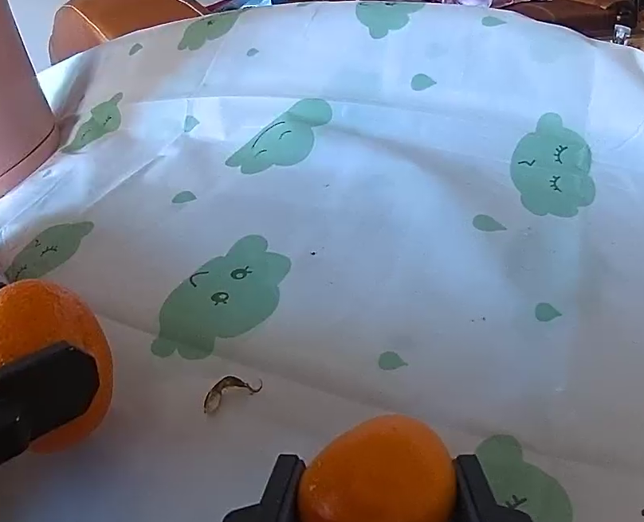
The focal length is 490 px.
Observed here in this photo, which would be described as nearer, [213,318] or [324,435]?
[324,435]

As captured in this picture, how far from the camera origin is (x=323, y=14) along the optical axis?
0.291 meters

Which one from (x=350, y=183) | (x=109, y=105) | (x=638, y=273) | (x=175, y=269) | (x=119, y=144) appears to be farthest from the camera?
(x=109, y=105)

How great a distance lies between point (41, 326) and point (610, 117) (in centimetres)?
25.6

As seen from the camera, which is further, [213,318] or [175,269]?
[175,269]

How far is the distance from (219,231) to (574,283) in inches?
5.86

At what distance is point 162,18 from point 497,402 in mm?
1281

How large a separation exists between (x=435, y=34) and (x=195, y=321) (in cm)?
20.7

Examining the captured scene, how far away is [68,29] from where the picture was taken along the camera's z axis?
1254 millimetres

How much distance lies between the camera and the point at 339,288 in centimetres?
17.7

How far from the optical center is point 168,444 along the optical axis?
135 mm

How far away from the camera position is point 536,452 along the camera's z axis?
0.383ft

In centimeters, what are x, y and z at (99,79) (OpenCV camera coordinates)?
(-18.6, -15.6, 36.0)

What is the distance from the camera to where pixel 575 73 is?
223 millimetres

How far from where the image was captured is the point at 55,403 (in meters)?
0.094

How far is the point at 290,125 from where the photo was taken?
27.1 centimetres

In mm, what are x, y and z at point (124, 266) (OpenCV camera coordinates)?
(-88, 0, 207)

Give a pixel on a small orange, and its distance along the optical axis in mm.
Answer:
[378,496], 88 mm

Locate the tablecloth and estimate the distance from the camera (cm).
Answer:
(446, 240), 18.6 cm
